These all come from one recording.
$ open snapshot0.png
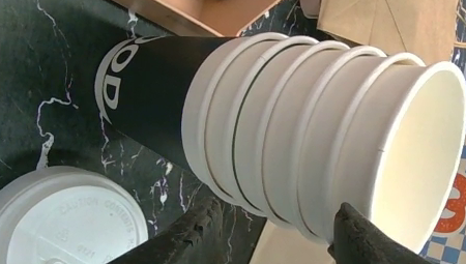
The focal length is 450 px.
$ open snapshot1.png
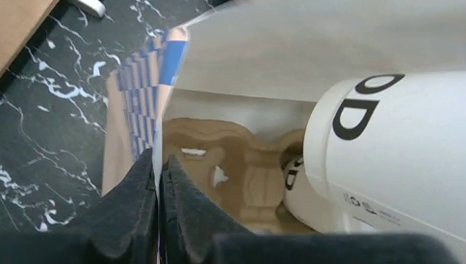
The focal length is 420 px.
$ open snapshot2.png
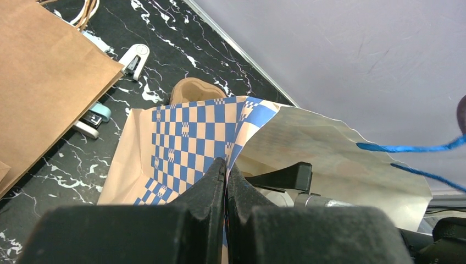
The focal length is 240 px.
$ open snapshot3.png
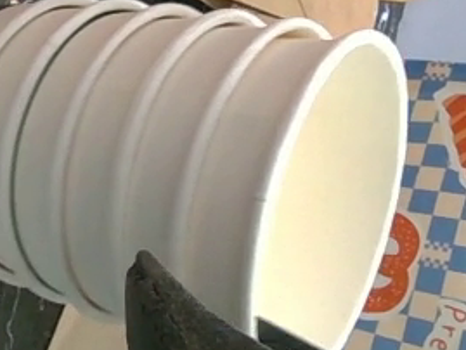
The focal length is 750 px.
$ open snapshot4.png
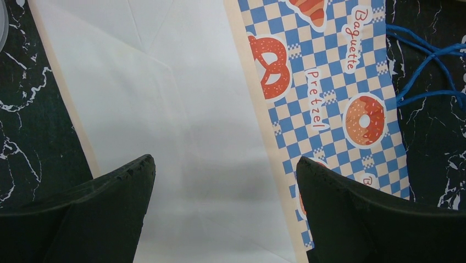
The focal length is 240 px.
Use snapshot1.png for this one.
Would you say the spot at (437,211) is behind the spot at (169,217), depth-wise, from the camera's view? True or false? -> True
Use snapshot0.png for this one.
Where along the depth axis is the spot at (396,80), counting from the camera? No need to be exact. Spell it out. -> Fifteen centimetres
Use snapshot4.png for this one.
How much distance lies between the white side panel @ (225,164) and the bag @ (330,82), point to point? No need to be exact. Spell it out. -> Twelve centimetres
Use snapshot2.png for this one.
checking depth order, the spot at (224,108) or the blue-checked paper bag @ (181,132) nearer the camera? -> The spot at (224,108)
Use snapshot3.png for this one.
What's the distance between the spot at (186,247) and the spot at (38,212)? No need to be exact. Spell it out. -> Four centimetres
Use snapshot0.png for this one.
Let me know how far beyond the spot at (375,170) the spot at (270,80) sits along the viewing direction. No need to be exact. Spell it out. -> Three centimetres
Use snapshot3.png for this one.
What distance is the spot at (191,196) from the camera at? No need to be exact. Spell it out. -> Fifteen centimetres
